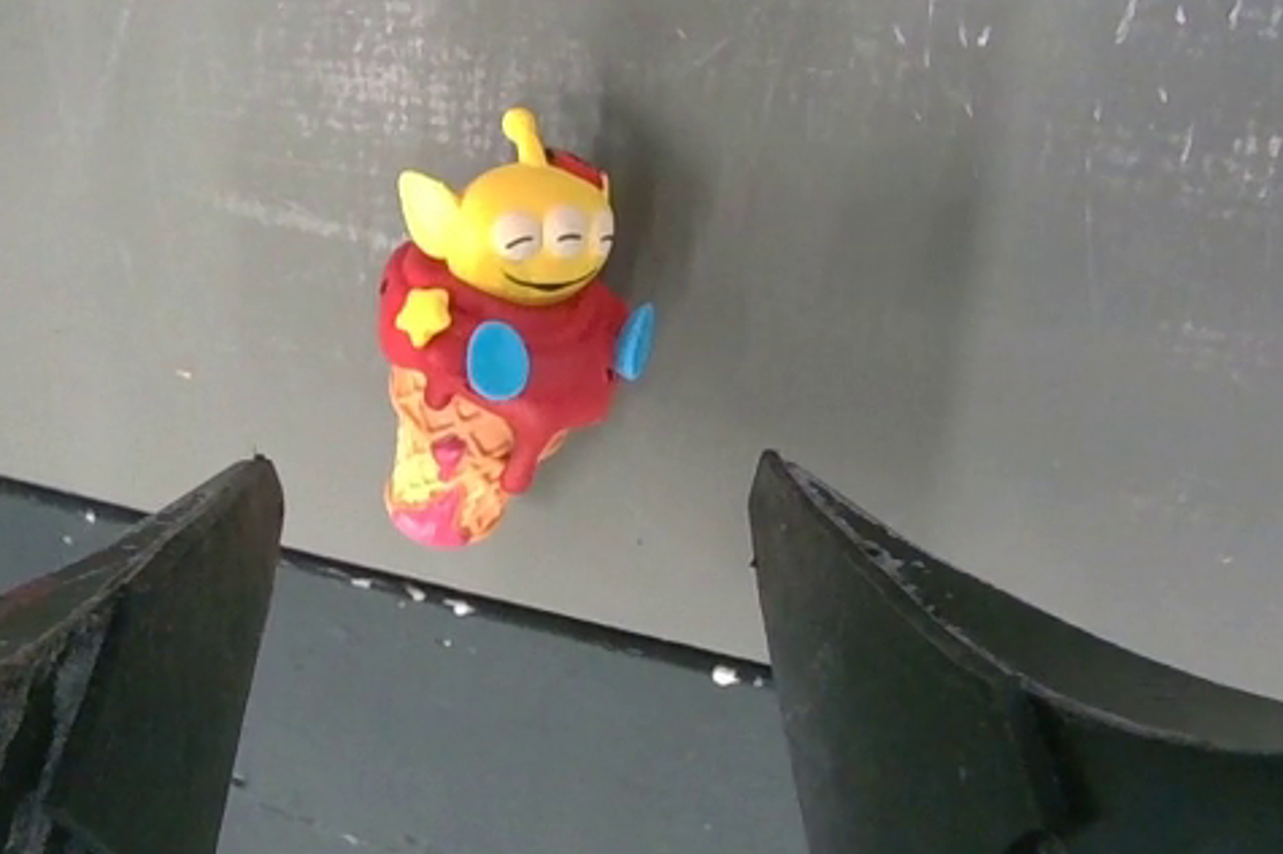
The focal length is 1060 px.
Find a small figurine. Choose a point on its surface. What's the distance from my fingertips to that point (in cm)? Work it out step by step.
Where the fingertips would meet: at (515, 482), depth ~ 14.9 cm
Small figurine: at (509, 344), depth ~ 14.8 cm
Ahead = object depth - fingertip depth = 14.8 - 14.9 = -0.1 cm
Right of the fingertips ~ -0.1 cm
Down from the fingertips ~ -1.9 cm
Straight-line distance = sqrt(ahead**2 + right**2 + down**2) = sqrt((-0.1)**2 + (-0.1)**2 + (-1.9)**2) = 1.9 cm
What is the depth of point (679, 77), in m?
0.170
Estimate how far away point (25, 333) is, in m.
0.238
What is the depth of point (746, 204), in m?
0.171
